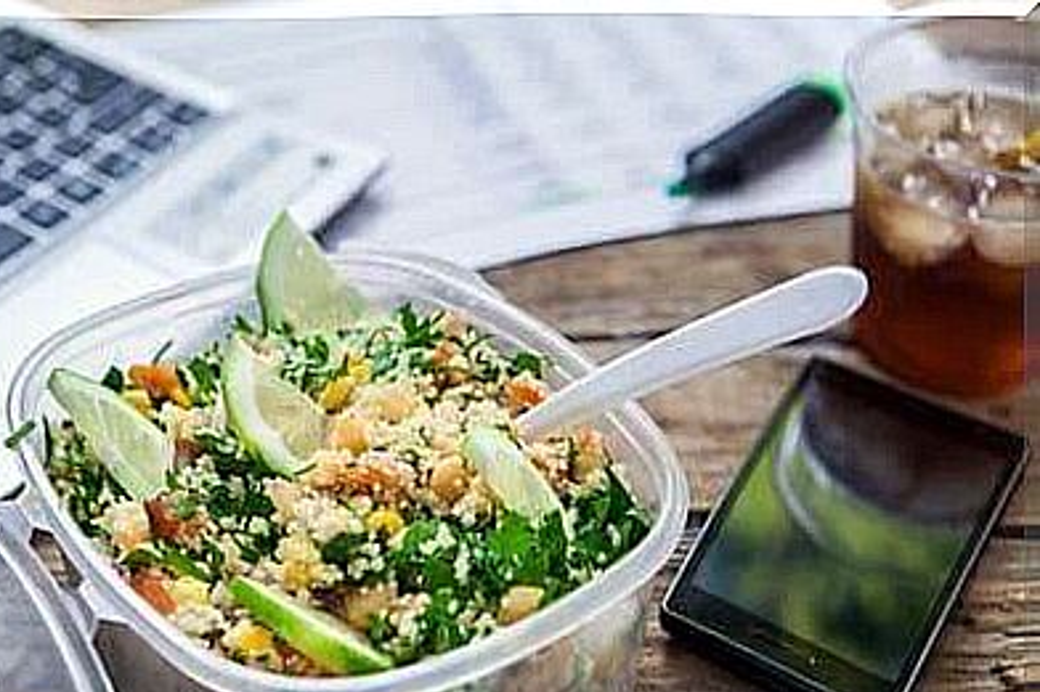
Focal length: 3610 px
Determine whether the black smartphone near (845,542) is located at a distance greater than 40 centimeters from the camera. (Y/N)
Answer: Y.
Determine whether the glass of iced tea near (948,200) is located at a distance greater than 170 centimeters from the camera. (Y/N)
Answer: N.
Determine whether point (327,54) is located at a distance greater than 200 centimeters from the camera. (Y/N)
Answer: N.
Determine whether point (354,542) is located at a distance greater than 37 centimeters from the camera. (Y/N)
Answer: Y.
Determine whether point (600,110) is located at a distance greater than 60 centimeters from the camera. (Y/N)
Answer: Y.
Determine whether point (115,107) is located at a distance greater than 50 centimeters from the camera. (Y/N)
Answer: Y.
